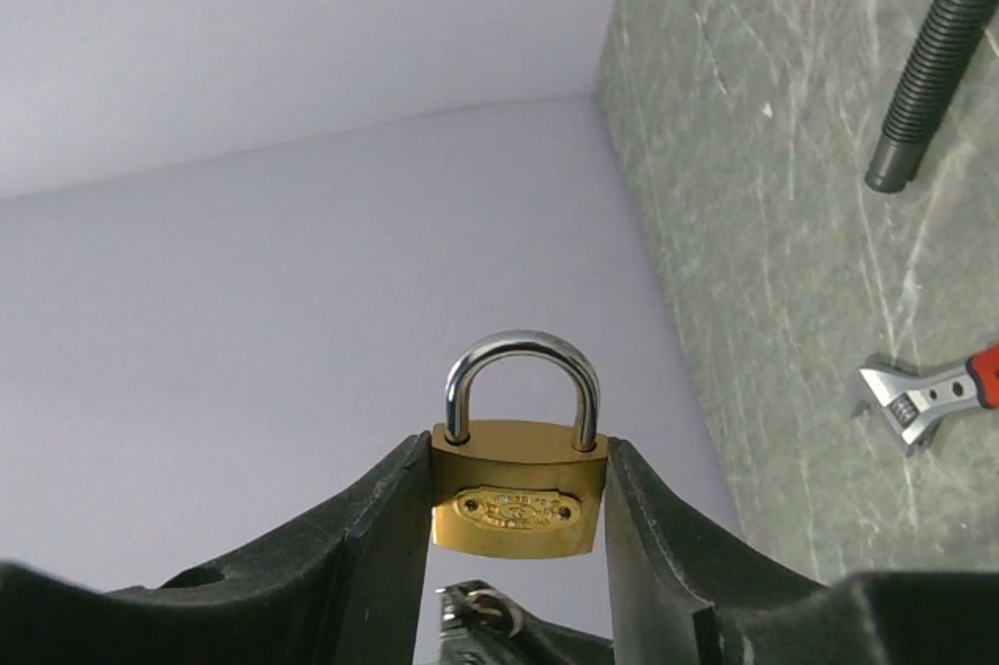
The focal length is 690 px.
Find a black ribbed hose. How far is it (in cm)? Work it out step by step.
Position in the image: (925, 93)
Edge pixels: (903, 74), (950, 97)
Apparent size = sqrt((950 - 903)**2 + (97 - 74)**2) = 52 px
Actual size ~ 2.6 cm
Distance = focal length * actual size / apparent size = 690 * 2.6 / 52 = 34.5 cm
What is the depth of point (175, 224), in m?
0.805
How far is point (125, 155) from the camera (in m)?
0.784
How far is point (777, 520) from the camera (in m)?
0.663
